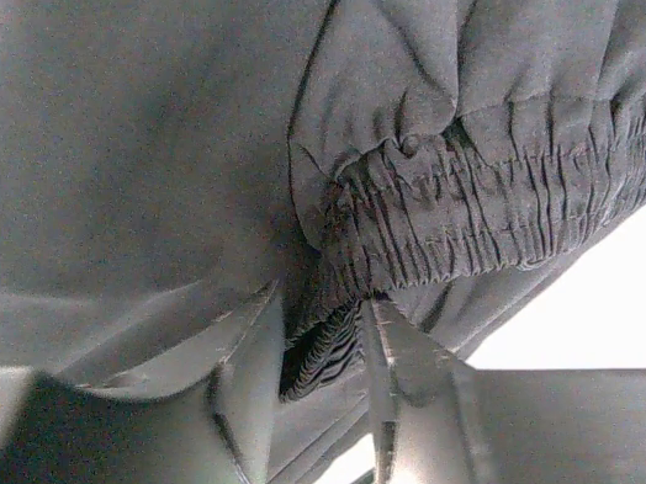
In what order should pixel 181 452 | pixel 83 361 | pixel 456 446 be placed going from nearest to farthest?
1. pixel 456 446
2. pixel 181 452
3. pixel 83 361

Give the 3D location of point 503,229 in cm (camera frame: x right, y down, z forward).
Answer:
(5.3, -0.4, 14.0)

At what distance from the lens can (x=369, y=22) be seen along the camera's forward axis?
0.12 m

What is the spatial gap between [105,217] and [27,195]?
19mm

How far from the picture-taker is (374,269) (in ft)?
0.46

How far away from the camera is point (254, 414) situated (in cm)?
9.7

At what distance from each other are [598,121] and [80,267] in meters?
0.16

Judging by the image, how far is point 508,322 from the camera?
272mm

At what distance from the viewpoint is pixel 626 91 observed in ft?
0.47

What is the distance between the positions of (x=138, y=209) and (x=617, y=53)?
14.6 centimetres

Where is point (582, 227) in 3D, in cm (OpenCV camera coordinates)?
(8.2, -0.5, 14.9)

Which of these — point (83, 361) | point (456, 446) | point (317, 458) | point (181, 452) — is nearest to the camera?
point (456, 446)

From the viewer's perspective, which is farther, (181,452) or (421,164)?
(421,164)

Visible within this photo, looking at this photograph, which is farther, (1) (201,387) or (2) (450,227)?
(2) (450,227)

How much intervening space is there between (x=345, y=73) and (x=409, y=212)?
0.137 feet

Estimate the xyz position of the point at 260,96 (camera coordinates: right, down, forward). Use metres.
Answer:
(-0.016, -0.038, 0.127)

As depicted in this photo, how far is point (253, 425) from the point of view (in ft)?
0.31

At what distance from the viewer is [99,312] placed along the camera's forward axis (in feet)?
0.52

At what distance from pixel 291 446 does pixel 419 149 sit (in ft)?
0.62

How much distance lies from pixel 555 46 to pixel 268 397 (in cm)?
12.1

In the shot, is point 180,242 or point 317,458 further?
point 317,458

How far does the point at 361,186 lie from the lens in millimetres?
142

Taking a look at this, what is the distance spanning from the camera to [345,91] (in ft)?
0.43
